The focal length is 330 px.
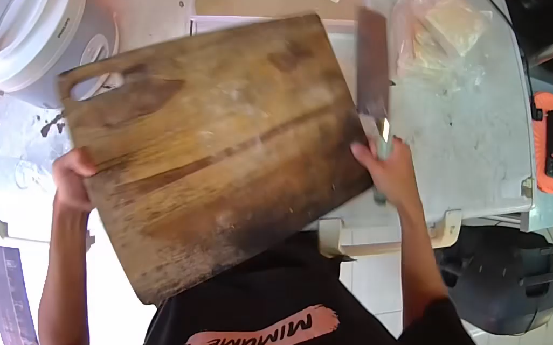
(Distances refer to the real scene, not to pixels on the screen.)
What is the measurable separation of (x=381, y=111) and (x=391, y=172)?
8.7cm

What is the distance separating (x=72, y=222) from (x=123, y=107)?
0.156 meters

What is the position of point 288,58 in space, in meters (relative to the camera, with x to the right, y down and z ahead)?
(0.018, -0.161, 0.449)

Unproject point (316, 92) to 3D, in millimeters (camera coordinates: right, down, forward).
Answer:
(59, -116, 470)

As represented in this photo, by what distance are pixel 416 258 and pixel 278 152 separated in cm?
24.6

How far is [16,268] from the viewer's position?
4.693ft

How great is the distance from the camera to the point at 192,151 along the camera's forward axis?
38.7 centimetres

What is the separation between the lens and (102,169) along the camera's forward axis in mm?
335

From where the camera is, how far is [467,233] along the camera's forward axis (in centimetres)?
111.5

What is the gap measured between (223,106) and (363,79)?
213 mm

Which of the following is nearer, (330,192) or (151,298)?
(151,298)

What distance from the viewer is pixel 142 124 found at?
14.19 inches

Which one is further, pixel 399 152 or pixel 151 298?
pixel 399 152

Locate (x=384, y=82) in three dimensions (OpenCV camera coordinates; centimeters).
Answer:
(15.2, -12.6, 43.8)

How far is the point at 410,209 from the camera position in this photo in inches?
17.55

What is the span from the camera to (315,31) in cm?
47.2

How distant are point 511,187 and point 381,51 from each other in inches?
19.49

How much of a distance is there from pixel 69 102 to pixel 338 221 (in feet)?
1.615

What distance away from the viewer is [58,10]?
1.238 feet

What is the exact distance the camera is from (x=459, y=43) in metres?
0.498
